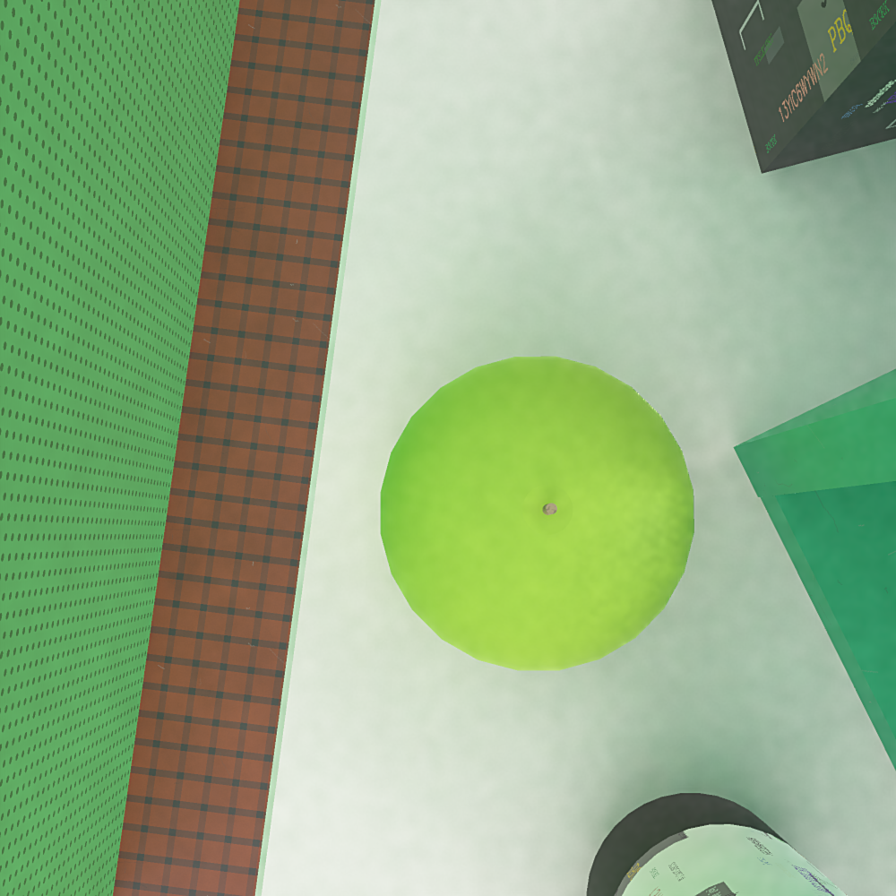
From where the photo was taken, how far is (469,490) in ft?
0.966

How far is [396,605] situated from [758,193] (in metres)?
0.160

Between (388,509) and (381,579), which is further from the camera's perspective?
(381,579)

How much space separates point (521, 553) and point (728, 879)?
0.083m

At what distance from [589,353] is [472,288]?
0.128 feet

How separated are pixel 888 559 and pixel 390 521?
14.1cm

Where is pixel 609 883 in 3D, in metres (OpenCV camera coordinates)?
(0.042, 0.113, 0.329)

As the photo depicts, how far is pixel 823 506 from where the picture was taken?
1.148 ft

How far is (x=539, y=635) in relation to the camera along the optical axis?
0.984 ft

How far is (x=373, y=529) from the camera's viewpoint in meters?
0.365

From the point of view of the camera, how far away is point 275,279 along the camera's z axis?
1.158m

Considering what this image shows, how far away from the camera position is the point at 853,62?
288 millimetres

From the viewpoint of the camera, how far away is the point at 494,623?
300 mm

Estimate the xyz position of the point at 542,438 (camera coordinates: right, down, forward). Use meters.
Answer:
(0.022, -0.002, 0.295)

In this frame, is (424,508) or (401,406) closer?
(424,508)

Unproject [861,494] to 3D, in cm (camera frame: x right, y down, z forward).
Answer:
(11.4, 1.3, 35.0)

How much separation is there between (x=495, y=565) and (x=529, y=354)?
94 mm

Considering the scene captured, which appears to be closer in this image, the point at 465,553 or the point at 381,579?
the point at 465,553

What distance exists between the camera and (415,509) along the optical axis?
11.93 inches

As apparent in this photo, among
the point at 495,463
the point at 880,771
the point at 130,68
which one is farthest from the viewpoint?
the point at 130,68

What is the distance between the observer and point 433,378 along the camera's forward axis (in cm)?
36.8

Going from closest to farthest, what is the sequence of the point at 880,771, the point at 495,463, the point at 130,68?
the point at 495,463, the point at 880,771, the point at 130,68

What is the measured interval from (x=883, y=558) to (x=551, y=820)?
0.118 meters
